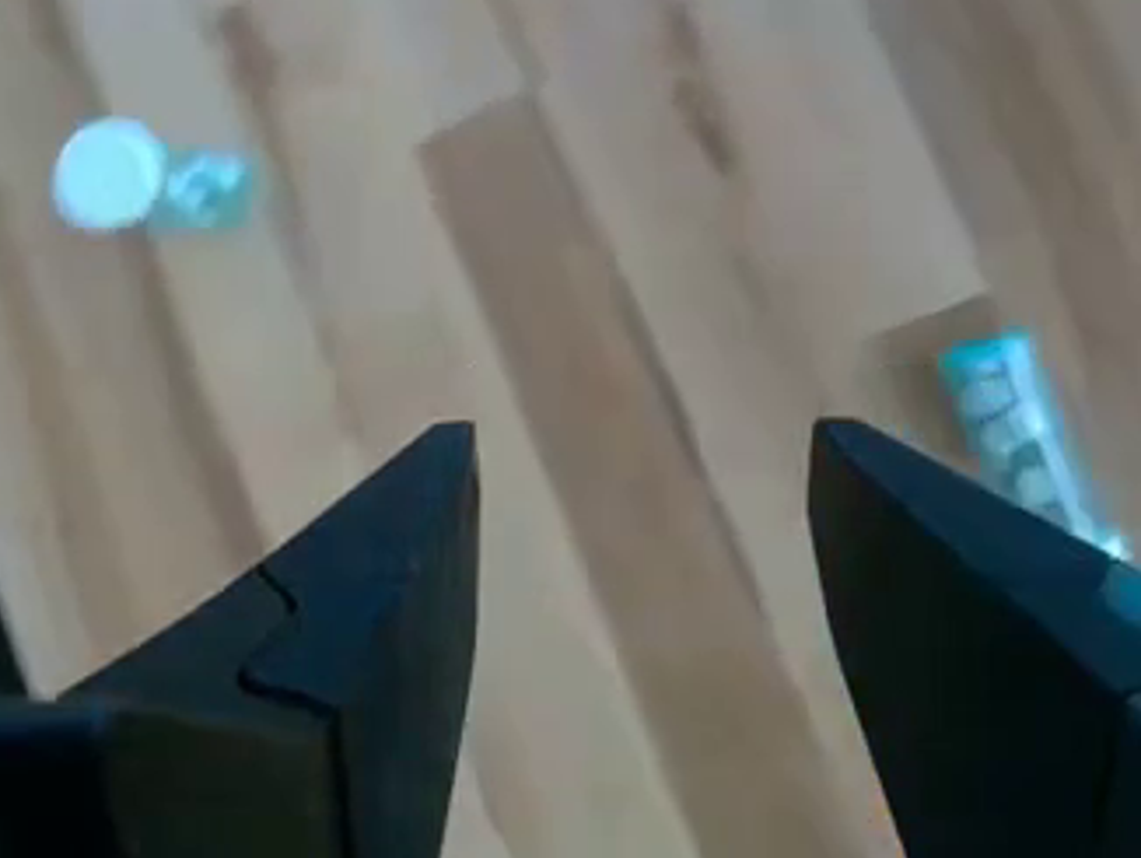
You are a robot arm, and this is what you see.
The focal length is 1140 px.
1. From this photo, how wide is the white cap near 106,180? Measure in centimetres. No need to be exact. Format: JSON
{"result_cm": 3}
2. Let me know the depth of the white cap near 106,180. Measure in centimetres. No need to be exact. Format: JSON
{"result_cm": 29}
